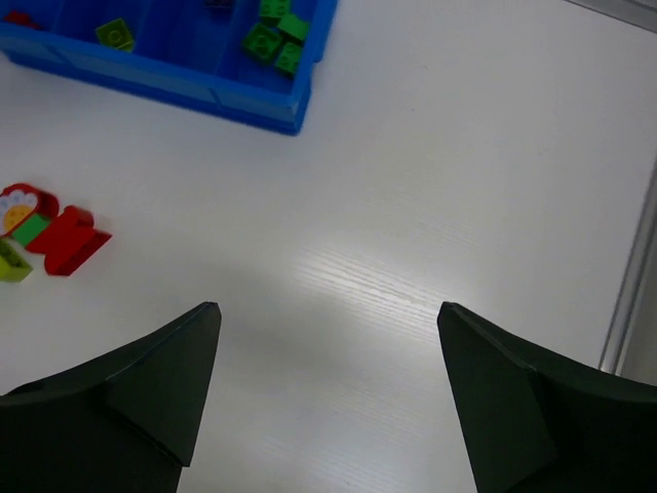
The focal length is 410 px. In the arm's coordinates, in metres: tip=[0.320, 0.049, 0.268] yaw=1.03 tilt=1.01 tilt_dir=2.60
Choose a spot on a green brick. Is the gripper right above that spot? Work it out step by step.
Green brick: at (263, 41)
Spot straight below the gripper: (327, 311)
Error right in the image ≈ -0.069 m
Error up in the image ≈ 0.286 m
Image right, in the arm's axes = (cos(yaw), sin(yaw)) = (cos(1.03), sin(1.03)) = (0.515, 0.857)
Image up, in the arm's axes = (-sin(yaw), cos(yaw)) = (-0.857, 0.515)
Move = error right · image right + error up · image up = -0.069 · (0.515, 0.857) + 0.286 · (-0.857, 0.515) = (-0.281, 0.088) m
New position = tip + move = (0.320, 0.049) + (-0.281, 0.088) = (0.039, 0.137) m
Distance to move = √((-0.281)² + 0.088²) = 0.294 m
Lined up (within 0.02 m)? 0.294 ≥ 0.02, so no
